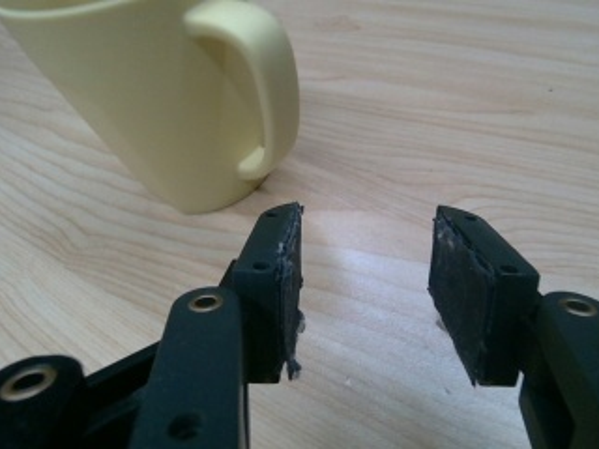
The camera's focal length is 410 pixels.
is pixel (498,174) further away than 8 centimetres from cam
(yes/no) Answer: Yes.
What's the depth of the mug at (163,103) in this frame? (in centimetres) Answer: Depth: 15.1 centimetres.
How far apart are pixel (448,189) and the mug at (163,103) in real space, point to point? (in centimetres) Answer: Straight line: 12.6 centimetres.
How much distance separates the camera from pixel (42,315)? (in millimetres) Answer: About 187 millimetres from the camera.
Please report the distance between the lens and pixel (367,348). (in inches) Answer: 5.8 inches or so.
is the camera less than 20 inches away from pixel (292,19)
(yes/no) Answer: Yes.
